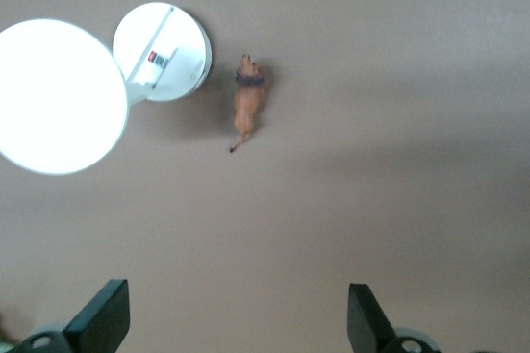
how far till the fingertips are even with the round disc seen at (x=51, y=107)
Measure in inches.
5.2 inches more.
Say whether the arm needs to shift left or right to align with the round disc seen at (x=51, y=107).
Left for the round disc seen at (x=51, y=107).
